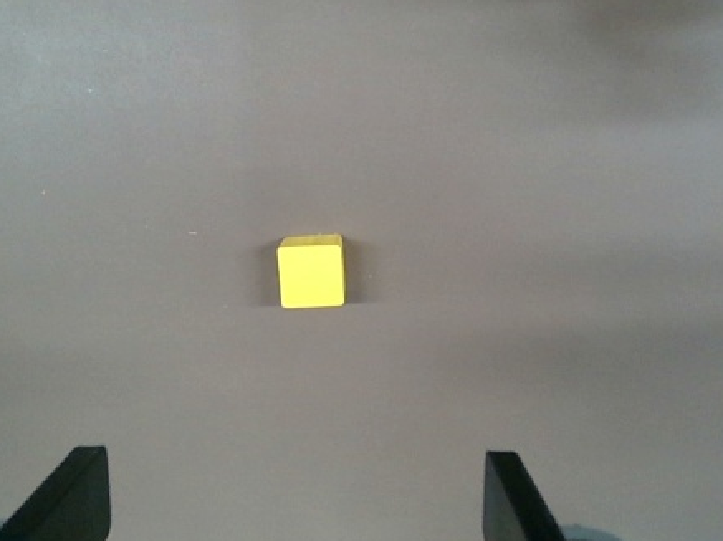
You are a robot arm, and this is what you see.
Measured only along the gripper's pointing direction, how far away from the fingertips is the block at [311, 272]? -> Approx. 332 mm.
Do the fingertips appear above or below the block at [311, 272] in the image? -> Below.
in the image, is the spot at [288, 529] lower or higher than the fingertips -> Lower.
